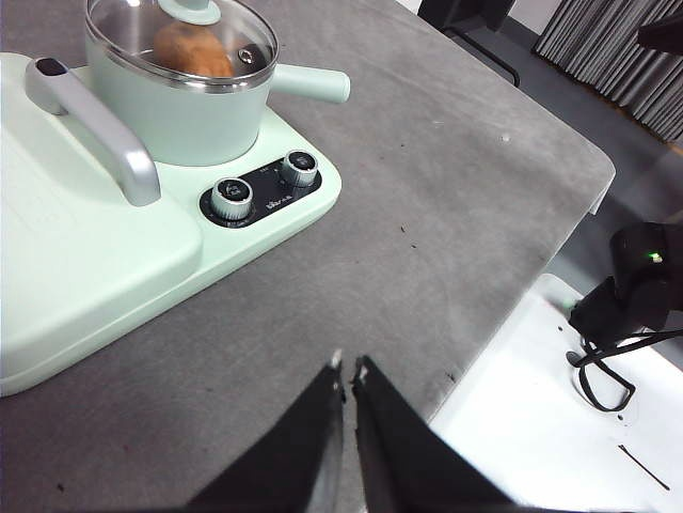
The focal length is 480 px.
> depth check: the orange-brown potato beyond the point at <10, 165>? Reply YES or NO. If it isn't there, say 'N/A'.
YES
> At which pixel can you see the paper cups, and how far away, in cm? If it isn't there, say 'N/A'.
N/A
